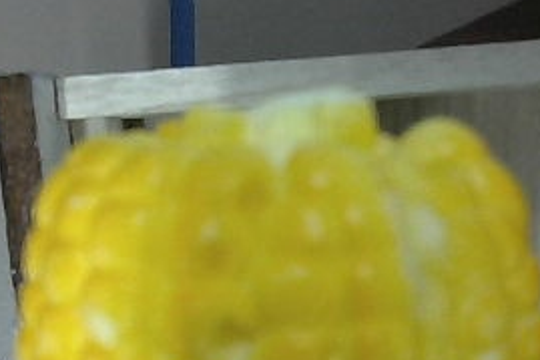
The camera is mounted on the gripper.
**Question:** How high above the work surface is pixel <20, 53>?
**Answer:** 0.0 cm

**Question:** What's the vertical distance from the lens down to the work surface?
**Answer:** 39.4 cm

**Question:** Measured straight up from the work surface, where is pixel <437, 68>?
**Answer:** 17.5 cm

